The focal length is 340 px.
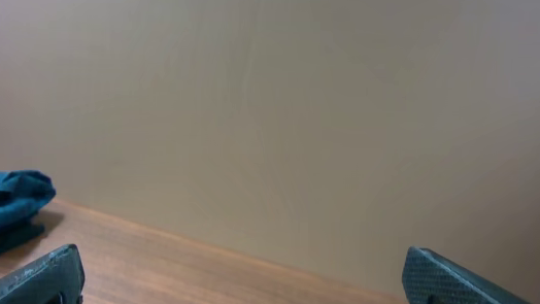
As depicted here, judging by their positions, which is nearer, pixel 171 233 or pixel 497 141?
pixel 497 141

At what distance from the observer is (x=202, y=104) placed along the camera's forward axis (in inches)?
24.56

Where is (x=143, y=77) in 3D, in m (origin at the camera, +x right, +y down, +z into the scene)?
(-0.248, -0.146, 0.637)

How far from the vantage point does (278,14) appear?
55.9 cm

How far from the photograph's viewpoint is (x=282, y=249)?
65.4cm

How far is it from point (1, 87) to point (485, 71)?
959mm

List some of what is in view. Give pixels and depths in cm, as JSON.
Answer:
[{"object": "beige wall", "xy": [284, 90], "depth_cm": 58.6}]

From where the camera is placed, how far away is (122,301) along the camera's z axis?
0.477 metres

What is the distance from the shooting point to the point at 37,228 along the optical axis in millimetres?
583

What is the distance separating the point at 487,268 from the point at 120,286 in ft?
1.965

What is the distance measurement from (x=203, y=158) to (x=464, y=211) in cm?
46.5

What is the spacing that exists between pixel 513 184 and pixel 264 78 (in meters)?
0.435

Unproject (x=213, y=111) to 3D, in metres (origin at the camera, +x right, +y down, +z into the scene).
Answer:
(-0.106, -0.076, 0.623)

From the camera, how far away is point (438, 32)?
517 mm

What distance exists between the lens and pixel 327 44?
554mm

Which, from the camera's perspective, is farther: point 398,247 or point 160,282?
point 398,247

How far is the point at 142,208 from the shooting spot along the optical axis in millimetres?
702

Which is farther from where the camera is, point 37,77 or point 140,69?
point 37,77
